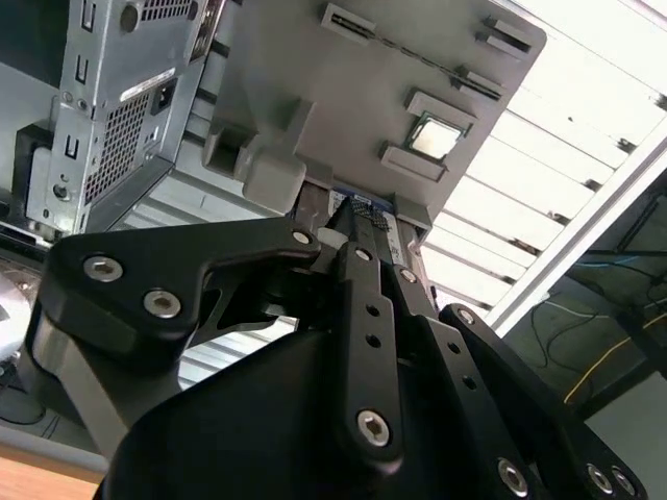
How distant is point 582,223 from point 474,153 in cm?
13.5

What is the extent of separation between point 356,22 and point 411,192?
0.148 metres

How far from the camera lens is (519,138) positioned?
13.83 inches

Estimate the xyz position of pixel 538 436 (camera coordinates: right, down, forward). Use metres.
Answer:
(0.045, 0.041, 0.090)

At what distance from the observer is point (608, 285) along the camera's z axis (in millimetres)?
1372

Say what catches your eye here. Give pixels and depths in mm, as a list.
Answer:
- tray (314, 63): 320 mm

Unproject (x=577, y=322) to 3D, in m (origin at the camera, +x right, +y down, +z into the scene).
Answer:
(0.907, 0.274, 1.509)

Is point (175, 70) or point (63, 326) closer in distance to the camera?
point (63, 326)

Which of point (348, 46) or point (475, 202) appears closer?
point (348, 46)

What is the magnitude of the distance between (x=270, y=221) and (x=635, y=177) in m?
0.387

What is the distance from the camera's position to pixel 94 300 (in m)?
0.066

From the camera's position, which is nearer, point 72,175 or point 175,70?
point 72,175

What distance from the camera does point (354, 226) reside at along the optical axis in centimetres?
14.5

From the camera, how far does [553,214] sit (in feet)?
1.277

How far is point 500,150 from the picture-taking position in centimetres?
35.7

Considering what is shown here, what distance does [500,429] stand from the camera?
74mm

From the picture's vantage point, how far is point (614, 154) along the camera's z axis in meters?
0.355

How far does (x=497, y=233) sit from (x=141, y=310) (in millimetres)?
389
